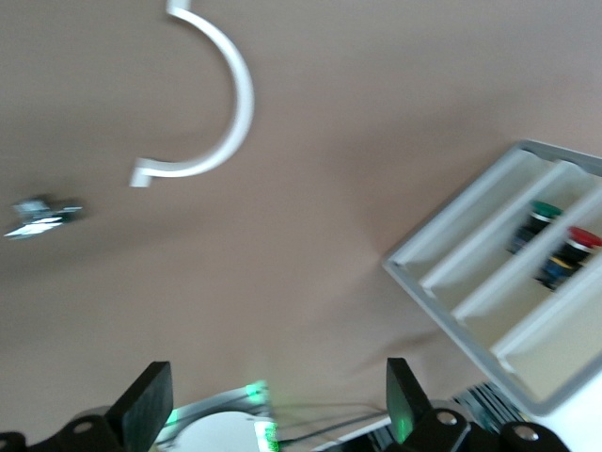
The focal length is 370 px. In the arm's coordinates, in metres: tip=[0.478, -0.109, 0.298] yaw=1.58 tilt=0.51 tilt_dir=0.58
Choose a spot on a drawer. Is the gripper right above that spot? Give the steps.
Drawer: pixel (499, 283)
Spot straight below the gripper: (216, 162)
Error right in the image: about 0.298 m
Error up in the image: about -0.136 m
Image right, in the arm's axes = (cos(yaw), sin(yaw)) = (cos(1.58), sin(1.58)) = (-0.009, 1.000)
Image up, in the arm's axes = (-sin(yaw), cos(yaw)) = (-1.000, -0.009)
Move = error right * image right + error up * image up = 0.298 * (-0.009, 1.000) + (-0.136) * (-1.000, -0.009) = (0.133, 0.299) m
Target = tip + move = (0.478, -0.109) + (0.133, 0.299) = (0.611, 0.190) m
Length of the move = sqrt(0.133^2 + 0.299^2) = 0.327 m
Lined up (within 0.02 m)? 0.327 >= 0.02, so no
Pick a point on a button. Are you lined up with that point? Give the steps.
Button: pixel (575, 251)
Spot straight below the gripper: (216, 162)
Error right in the image: about 0.386 m
Error up in the image: about -0.102 m
Image right, in the arm's axes = (cos(yaw), sin(yaw)) = (cos(1.58), sin(1.58)) = (-0.009, 1.000)
Image up, in the arm's axes = (-sin(yaw), cos(yaw)) = (-1.000, -0.009)
Move = error right * image right + error up * image up = 0.386 * (-0.009, 1.000) + (-0.102) * (-1.000, -0.009) = (0.099, 0.387) m
Target = tip + move = (0.478, -0.109) + (0.099, 0.387) = (0.577, 0.278) m
Length of the move = sqrt(0.099^2 + 0.387^2) = 0.399 m
Lined up (within 0.02 m)? 0.399 >= 0.02, so no
